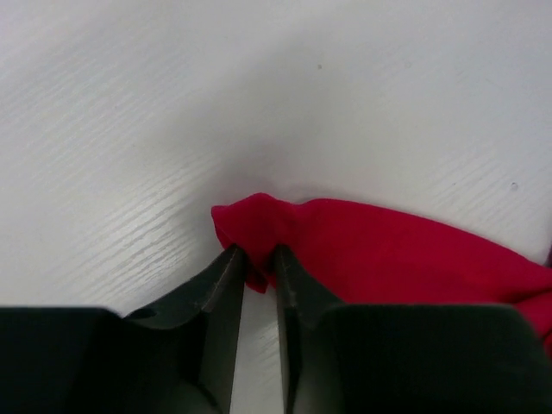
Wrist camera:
From the lens, pixel (402,169) is about 0.162 m away.
Along the camera's viewing axis, pixel (287,85) is 0.151 m out.
Measured in 3D, the distance from pixel (304,144) to pixel (408,78) is 0.059 m.
Measured from the camera, pixel (304,144) is 0.155 m away.
Straight-line distance, pixel (509,266) to pixel (402,169): 0.072 m.
